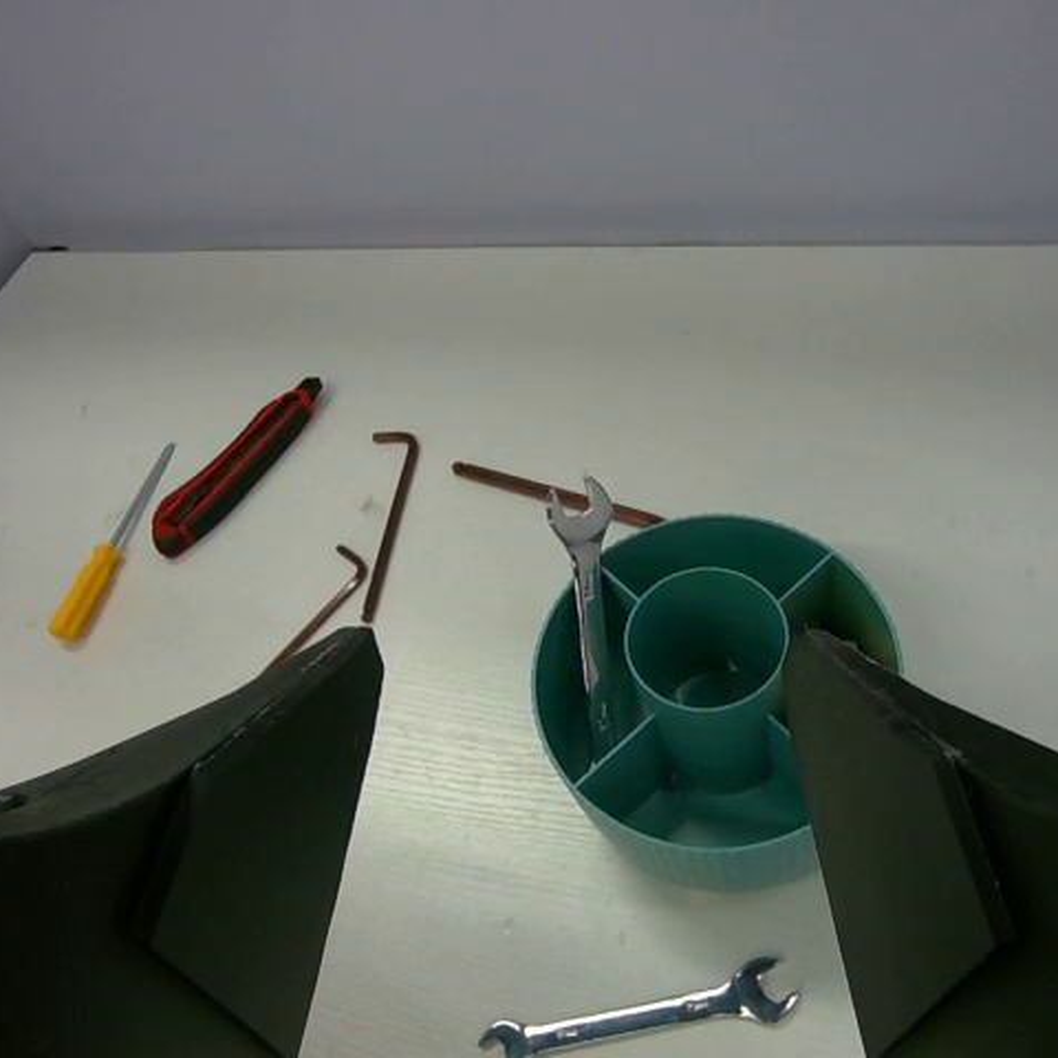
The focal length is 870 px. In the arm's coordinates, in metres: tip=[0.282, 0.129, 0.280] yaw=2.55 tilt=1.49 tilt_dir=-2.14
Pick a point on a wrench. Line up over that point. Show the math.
Wrench: at (743, 1001)
Where the gripper would land: (712, 951)
Gap right in the image ≈ 0.011 m
Gap up in the image ≈ -0.020 m
Image right, in the arm's axes = (cos(yaw), sin(yaw)) = (cos(2.55), sin(2.55)) = (-0.830, 0.558)
Image up, in the arm's axes = (-sin(yaw), cos(yaw)) = (-0.558, -0.830)
Move = gap right × image right + gap up × image up = 0.011 × (-0.830, 0.558) + (-0.020) × (-0.558, -0.830) = (0.002, 0.023) m
New position = tip + move = (0.282, 0.129) + (0.002, 0.023) = (0.284, 0.152) m
Distance to move = √(0.002² + 0.023²) = 0.023 m
Lined up to begin with (within 0.02 m)? 0.023 ≥ 0.02, so no
